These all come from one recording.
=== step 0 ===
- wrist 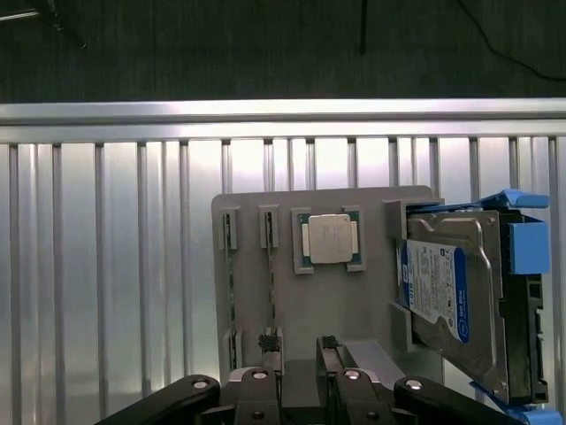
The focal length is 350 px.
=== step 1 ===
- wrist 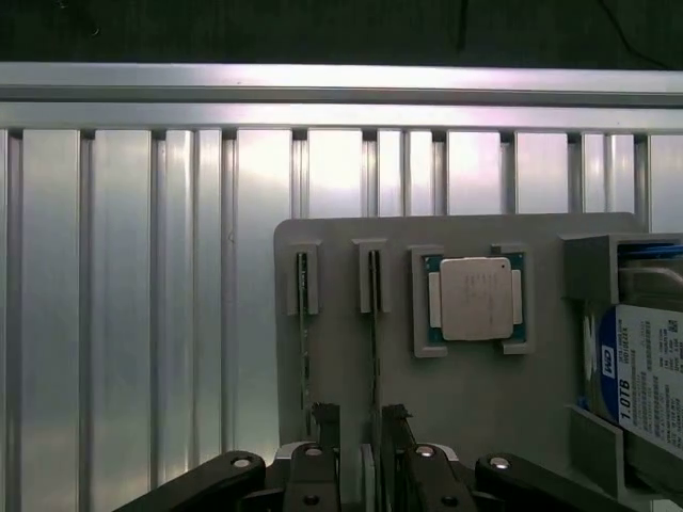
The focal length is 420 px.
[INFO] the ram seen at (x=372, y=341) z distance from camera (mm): 222
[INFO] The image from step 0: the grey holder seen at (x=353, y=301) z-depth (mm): 322
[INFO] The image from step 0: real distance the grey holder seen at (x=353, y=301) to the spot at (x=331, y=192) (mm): 103
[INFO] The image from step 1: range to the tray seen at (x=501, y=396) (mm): 231
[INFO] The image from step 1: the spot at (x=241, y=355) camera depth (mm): 233
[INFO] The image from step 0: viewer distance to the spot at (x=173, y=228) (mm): 327
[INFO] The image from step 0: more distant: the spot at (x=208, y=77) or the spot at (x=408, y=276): spot at (x=208, y=77)
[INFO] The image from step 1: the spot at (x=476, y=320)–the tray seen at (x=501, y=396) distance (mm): 49
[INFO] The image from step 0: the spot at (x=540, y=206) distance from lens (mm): 168
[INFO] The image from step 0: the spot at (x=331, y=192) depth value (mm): 324
